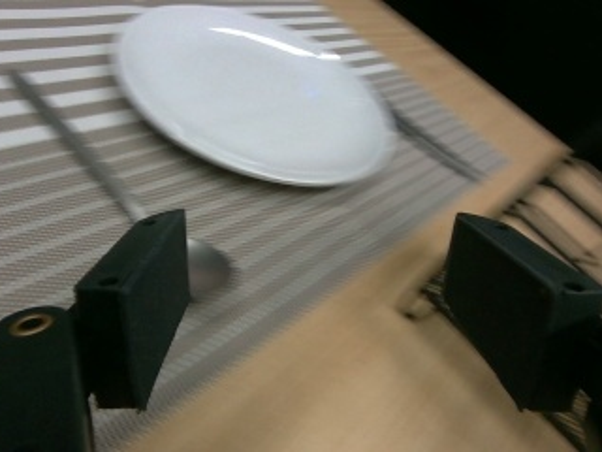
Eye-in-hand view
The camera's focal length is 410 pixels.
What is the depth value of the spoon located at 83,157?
approx. 20.7 centimetres

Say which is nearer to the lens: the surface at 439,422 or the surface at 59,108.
the surface at 439,422

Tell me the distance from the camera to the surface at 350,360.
approx. 19.5 centimetres

